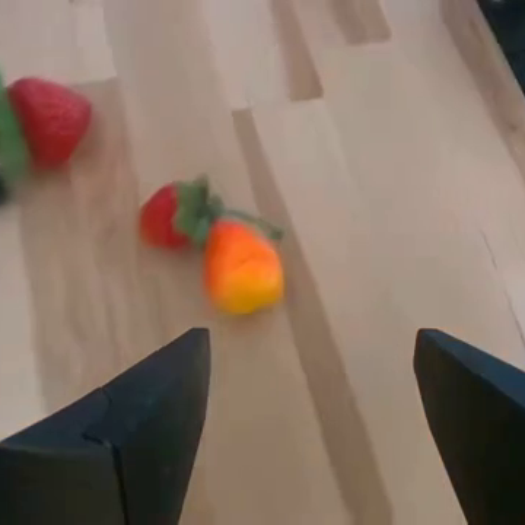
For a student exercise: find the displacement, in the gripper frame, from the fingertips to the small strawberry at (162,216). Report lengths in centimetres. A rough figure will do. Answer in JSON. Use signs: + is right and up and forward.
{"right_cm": -5, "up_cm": 1, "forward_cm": 7}
